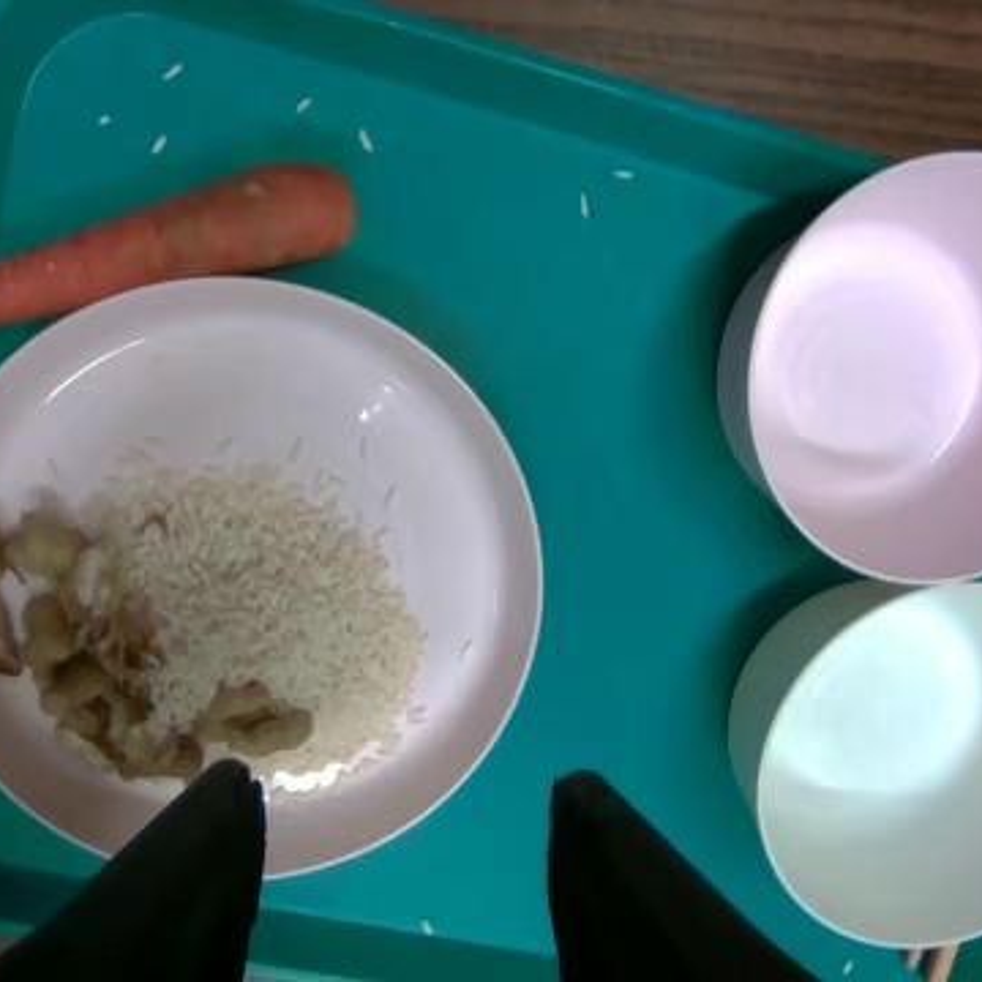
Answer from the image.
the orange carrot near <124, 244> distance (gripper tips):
7.5 inches.
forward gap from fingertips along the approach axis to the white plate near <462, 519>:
6.9 inches.
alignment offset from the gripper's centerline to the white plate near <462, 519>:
Right 0.7 inches, down 2.3 inches.
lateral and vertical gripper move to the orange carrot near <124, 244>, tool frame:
Left 3.0 inches, up 1.1 inches.
